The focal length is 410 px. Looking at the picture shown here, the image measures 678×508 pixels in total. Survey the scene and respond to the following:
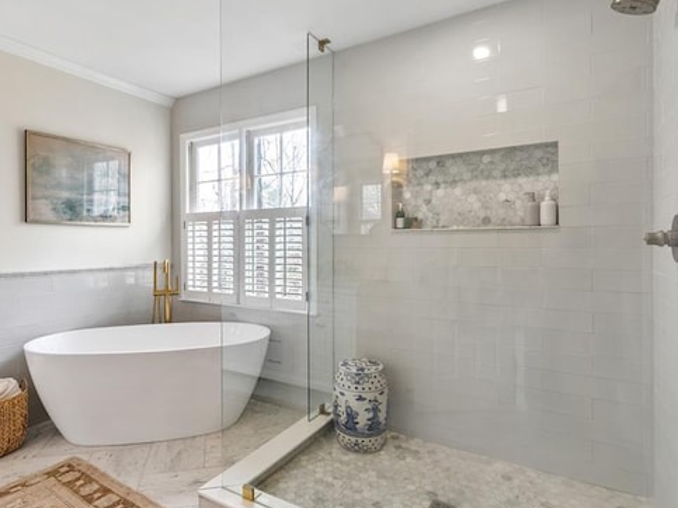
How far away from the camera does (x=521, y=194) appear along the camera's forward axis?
2121 millimetres

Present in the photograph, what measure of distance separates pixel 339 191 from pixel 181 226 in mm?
1755

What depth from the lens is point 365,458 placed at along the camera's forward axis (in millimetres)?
2182

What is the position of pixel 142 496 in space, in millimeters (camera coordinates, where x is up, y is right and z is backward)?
(-1168, -952, -1874)

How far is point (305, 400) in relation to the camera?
248 cm

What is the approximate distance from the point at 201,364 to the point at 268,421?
20.8 inches

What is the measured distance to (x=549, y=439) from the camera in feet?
6.76

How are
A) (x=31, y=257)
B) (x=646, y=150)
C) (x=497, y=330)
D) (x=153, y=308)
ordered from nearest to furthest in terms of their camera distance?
1. (x=646, y=150)
2. (x=497, y=330)
3. (x=31, y=257)
4. (x=153, y=308)

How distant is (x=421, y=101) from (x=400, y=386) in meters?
1.62

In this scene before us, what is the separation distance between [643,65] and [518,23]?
1.89 ft

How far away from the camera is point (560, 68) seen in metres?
2.00

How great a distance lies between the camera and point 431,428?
2.32 meters

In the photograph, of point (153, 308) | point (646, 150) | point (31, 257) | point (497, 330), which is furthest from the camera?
point (153, 308)

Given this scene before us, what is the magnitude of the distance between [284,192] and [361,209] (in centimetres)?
49

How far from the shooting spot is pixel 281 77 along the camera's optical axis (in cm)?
255

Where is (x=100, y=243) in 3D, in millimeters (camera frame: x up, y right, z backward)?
(83, -1884, -3029)

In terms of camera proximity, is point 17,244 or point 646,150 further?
point 17,244

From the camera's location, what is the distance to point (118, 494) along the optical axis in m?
1.87

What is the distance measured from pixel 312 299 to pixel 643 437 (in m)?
1.70

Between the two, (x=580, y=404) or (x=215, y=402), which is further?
(x=215, y=402)

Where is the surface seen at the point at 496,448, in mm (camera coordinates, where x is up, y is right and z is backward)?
(-995, 793, -2157)

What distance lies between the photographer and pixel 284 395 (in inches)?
98.0

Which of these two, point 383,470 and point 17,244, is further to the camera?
point 17,244
